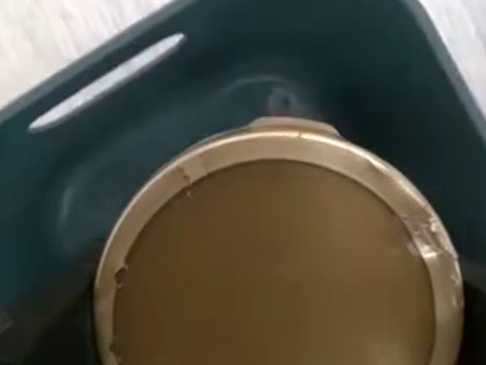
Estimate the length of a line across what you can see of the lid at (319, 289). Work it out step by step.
Real size ≈ 5.8 cm
Edges: (96, 289), (459, 289)
Size in the image = 459 - 96 = 363 px
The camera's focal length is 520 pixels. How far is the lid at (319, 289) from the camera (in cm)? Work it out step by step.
Distance = focal length · real size / size in the image = 520 · 5.8 / 363 = 8.3 cm
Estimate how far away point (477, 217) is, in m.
0.135
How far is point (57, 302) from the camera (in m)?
0.075
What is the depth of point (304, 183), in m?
0.081
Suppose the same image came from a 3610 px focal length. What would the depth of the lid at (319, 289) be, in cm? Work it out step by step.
Distance = focal length · real size / size in the image = 3610 · 5.8 / 363 = 57.7 cm
